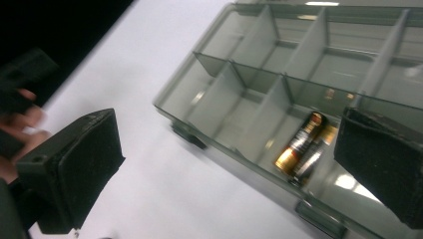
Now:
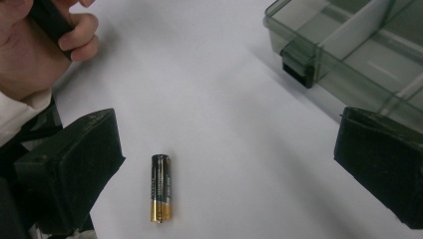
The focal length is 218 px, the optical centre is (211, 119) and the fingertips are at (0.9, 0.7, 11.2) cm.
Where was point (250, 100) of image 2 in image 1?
[168, 169]
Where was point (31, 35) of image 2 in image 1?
out of view
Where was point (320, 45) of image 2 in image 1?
[188, 123]
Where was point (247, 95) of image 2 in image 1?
[166, 165]
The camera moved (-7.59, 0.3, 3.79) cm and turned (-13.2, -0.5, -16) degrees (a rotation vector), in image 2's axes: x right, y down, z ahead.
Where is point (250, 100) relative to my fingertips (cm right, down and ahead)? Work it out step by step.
Match in image 1: (168, 169)
Lens distortion: small
With the camera's turn undone = (168, 169) rotated by (13.2, 0.5, 16) degrees = (166, 105)
Parallax in x = 166 - 250 = -84 px
Pixels from centre = 166 - 211 = -45 px
Depth = (focal length × move right - pixels from centre × move ahead) / parallax = (218 × (-7.59) - (-45) × 3.79) / (-84) = (-1654.62 - (-170.55)) / (-84) = -1484.07 / (-84) = 17.7 cm
Right of the camera = (x - centre x) × depth / focal length = (250 - 211) × 17.7 / 218 = 3.2 cm
Down from the camera = (y - centre y) × depth / focal length = (100 - 119) × 17.7 / 218 = -1.5 cm
From the fingertips = (right, down, depth) - fingertips = (3.2, -1.5, 17.7) - (0.9, 0.7, 11.2) = (2.3, -2.2, 6.5) cm
If I closed now, would that point be between the fingertips? no
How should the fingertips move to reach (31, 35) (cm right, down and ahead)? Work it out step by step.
Match in image 1: out of view, so can't triangulate
Depth ≈ 20.4 cm
Right of the camera ≈ -17.0 cm
Down from the camera ≈ -8.0 cm
From the fingertips = (right, down, depth) - fingertips = (-17.0, -8.0, 20.4) - (0.9, 0.7, 11.2) = (-17.9, -8.7, 9.2) cm
If I closed now, would that point be between the fingertips? no
